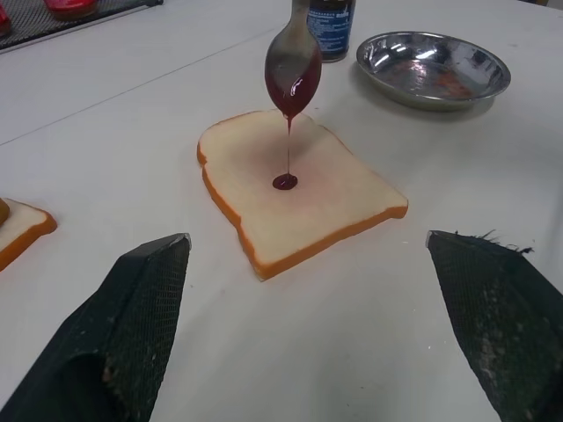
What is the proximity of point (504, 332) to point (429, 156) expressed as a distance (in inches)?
8.79

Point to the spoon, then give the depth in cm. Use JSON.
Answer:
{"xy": [293, 66], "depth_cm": 16.3}

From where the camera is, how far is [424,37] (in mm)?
364

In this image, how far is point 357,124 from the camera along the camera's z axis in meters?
0.294

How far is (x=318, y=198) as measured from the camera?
0.720ft

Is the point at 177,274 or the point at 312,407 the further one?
the point at 312,407

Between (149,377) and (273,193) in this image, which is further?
(273,193)

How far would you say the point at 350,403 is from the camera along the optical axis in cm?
14.8

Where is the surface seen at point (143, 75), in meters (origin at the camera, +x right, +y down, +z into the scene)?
(-0.135, -0.140, 0.341)

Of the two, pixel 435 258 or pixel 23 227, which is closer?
pixel 435 258

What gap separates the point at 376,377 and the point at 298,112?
0.435ft

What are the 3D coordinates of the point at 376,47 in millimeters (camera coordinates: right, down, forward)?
(99, -173, 353)

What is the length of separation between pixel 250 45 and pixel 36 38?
0.787 ft

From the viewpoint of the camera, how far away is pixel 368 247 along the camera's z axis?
0.208 meters

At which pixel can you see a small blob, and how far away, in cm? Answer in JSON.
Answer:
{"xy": [284, 183], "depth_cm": 22.8}

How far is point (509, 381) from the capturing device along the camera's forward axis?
6.7cm

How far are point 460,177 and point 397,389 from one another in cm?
16.7

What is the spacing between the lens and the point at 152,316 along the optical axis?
7.3 cm

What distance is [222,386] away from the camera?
0.152 m
